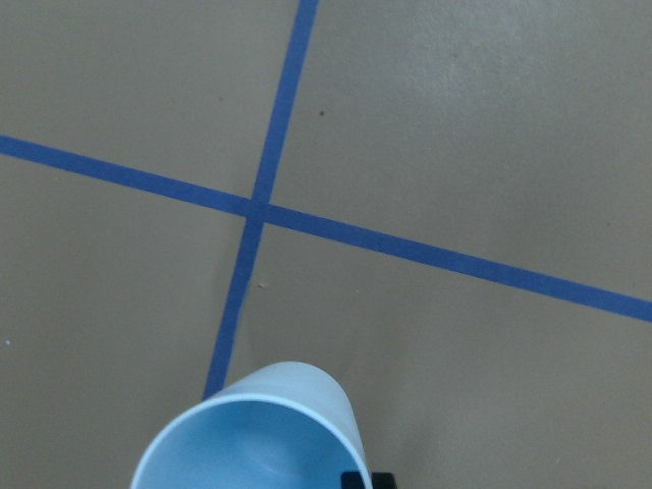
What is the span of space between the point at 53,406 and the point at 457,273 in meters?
0.230

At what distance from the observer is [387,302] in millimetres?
243

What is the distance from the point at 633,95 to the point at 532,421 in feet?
0.560

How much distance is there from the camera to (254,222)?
0.810 feet

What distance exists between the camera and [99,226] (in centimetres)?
25.3

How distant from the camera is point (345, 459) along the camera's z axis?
0.671ft

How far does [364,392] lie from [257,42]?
191 mm

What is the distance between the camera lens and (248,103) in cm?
24.5

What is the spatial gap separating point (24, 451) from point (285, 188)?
206 millimetres

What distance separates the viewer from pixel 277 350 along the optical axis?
0.248m

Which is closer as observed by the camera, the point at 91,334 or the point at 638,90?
the point at 638,90

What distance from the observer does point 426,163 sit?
24.0 cm

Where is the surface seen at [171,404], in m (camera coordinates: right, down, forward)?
(-0.083, 0.087, 0.252)

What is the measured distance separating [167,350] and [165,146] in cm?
10.9

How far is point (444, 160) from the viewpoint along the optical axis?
0.239m

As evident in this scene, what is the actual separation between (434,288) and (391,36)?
131 mm

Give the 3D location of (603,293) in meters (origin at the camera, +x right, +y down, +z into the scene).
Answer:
(0.139, 0.026, 0.235)

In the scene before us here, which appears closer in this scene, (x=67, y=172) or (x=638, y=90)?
(x=638, y=90)

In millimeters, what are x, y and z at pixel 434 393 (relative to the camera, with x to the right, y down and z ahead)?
(56, 78, 242)

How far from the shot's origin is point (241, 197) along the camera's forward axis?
247 mm
